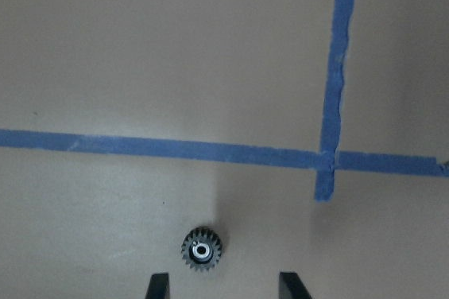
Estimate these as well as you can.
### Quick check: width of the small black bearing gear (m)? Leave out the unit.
0.023

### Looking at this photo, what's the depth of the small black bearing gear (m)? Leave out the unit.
0.207

